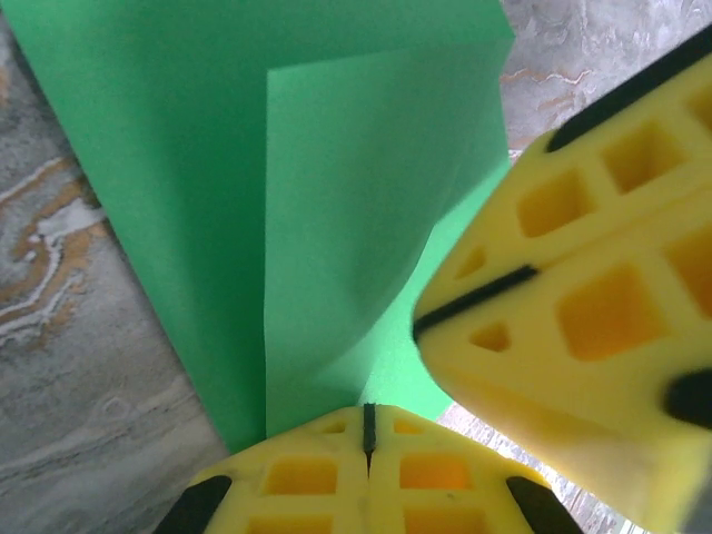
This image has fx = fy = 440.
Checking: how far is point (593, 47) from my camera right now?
around 5.5 in

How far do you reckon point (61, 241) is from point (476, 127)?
around 3.4 in

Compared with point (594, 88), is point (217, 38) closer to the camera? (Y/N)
Y

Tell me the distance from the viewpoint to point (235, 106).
around 2.6 in

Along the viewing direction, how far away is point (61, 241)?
around 2.2 in

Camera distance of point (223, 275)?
around 2.7 in

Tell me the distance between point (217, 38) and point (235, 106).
around 0.4 in

